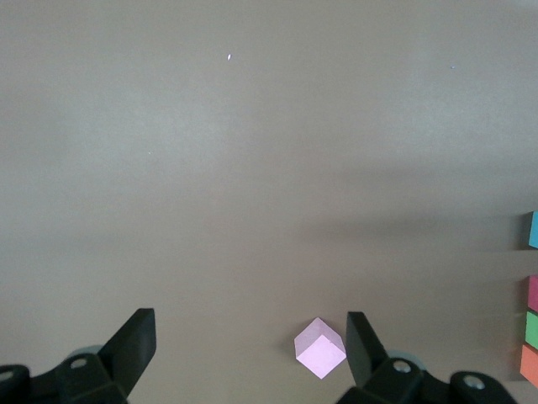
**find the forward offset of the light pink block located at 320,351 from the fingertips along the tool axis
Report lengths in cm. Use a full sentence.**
Along the tool axis, the light pink block located at 320,351 sits beyond the tool tip by 36.4 centimeters.

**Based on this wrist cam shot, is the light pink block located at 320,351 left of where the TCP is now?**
No.

